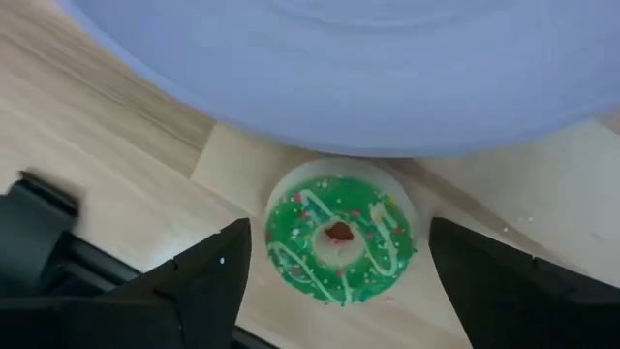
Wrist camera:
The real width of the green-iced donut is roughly 43 mm.
